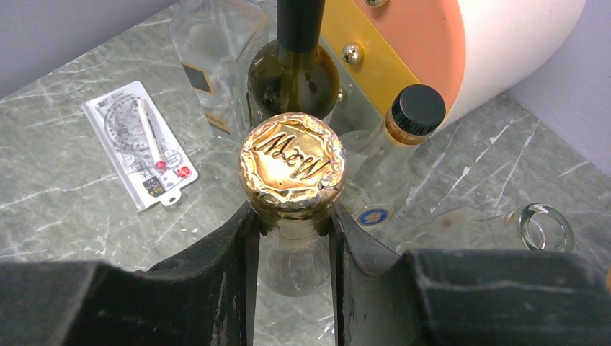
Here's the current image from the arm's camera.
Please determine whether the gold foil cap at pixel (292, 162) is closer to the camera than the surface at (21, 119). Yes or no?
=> Yes.
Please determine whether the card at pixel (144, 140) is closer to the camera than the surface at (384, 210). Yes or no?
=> No.
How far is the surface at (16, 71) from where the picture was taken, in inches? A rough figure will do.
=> 16
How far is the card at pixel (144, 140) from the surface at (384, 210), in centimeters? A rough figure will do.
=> 32
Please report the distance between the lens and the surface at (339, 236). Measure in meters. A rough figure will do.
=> 0.10
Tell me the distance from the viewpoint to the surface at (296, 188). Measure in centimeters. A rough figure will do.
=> 10
